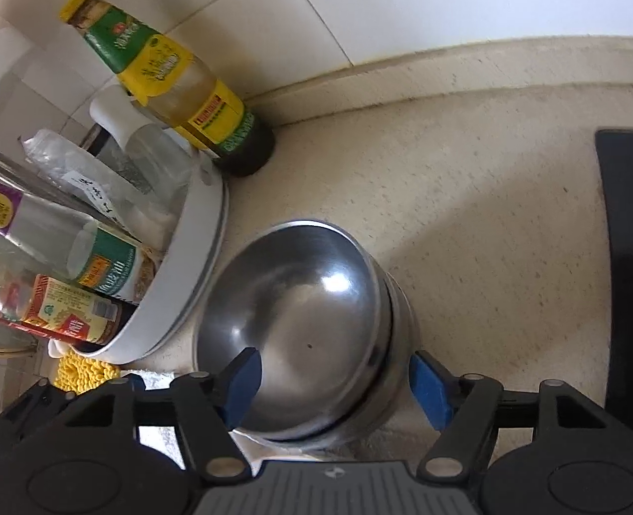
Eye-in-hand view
The depth of pixel column 615, row 282 is 0.168 m.
The depth of pixel column 396, row 219 is 0.278 m.
The depth of pixel column 474, row 125 is 0.274 m.
The depth of pixel column 560, row 140 is 0.227 m.
The depth of pixel column 385, row 31 is 0.272 m.
